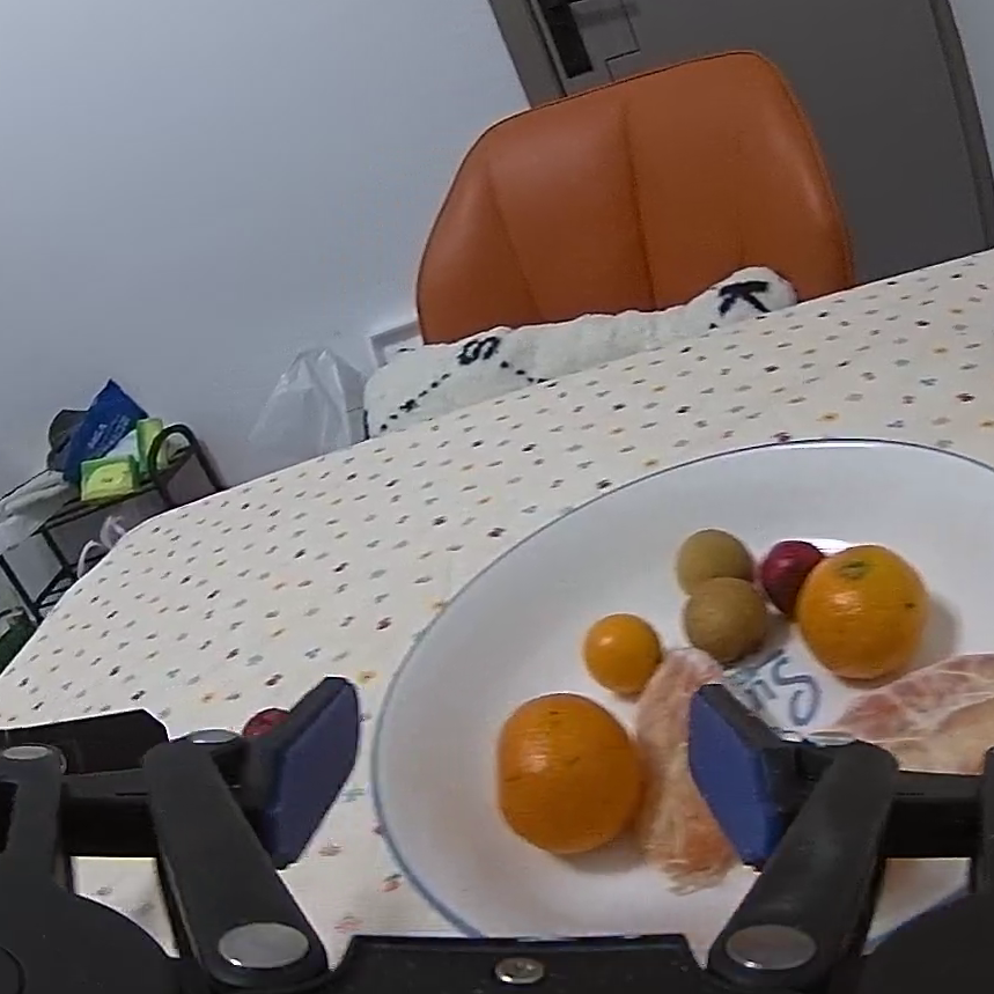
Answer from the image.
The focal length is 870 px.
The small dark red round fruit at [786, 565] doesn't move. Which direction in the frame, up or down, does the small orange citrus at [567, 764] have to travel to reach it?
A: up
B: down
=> A: up
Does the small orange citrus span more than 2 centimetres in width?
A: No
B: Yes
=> B: Yes
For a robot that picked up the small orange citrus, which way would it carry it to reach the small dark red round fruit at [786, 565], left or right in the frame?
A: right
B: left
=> A: right
